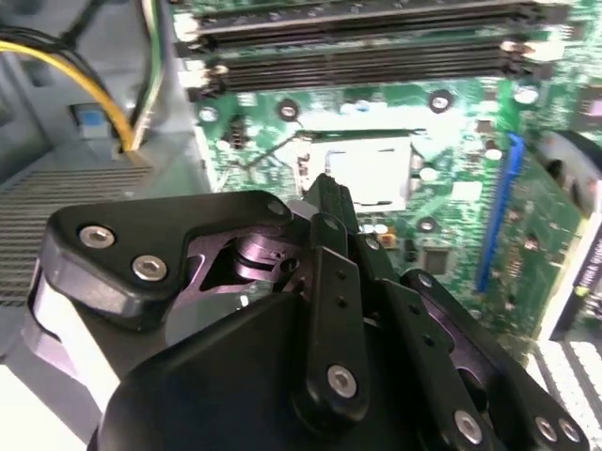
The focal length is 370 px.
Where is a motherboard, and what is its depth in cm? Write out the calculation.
Position in the image: (423, 102)
Opposite edges: (208, 171), (552, 171)
Size in the image = 552 - 208 = 344 px
Real size ≈ 17.7 cm
Distance = focal length * real size / size in the image = 370 * 17.7 / 344 = 19.0 cm
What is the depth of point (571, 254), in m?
0.138
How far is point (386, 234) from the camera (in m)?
0.224
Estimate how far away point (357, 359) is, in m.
0.070
